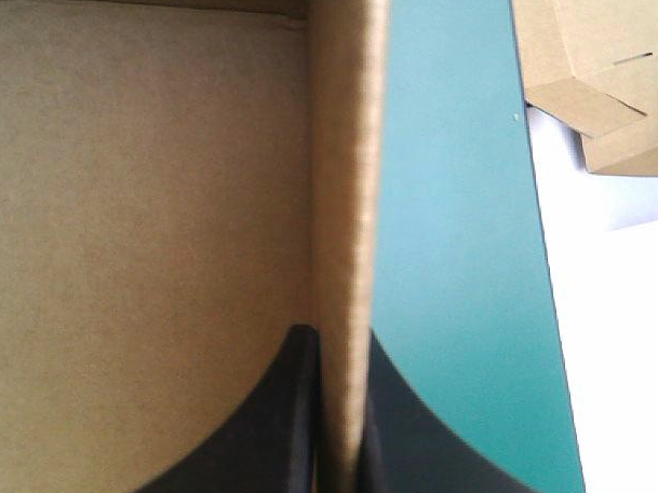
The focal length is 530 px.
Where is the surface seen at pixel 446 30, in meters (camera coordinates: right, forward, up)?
(0.074, 0.334, 0.137)

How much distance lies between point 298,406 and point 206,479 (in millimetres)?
22

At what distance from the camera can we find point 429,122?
336mm

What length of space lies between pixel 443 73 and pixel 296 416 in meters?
0.30

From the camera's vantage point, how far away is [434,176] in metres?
0.34

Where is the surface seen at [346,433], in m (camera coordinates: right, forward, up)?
(0.003, 0.082, -0.028)

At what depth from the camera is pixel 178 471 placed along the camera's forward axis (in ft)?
0.22

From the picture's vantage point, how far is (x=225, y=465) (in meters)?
0.07

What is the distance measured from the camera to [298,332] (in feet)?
0.37

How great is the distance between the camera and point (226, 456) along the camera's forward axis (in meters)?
0.07

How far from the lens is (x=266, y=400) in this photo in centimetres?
8.7

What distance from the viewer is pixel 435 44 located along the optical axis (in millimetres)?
333

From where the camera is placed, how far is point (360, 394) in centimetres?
8.8

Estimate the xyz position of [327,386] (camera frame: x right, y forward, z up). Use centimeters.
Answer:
(0.0, 9.5, -2.5)

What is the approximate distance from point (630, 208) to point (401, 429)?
1.858 ft

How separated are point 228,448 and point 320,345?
3.4 cm

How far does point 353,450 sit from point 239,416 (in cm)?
1.8
